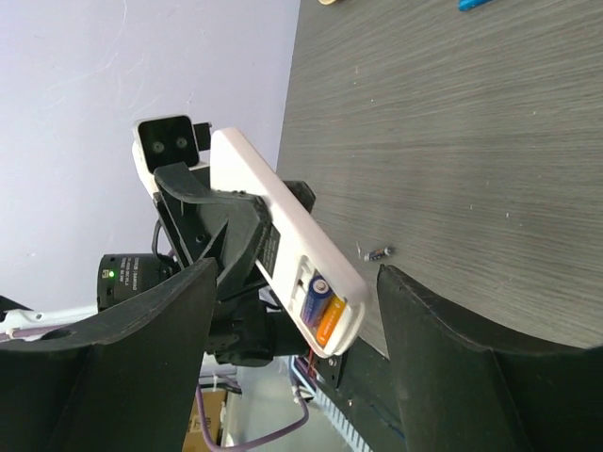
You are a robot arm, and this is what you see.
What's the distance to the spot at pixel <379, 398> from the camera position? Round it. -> 0.40 m
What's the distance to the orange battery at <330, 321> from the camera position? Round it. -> 0.16 m
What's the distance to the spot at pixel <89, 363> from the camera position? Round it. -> 0.06 m
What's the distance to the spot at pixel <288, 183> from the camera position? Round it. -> 0.19 m
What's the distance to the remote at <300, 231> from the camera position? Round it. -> 0.16 m
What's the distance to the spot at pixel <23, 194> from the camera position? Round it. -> 0.62 m
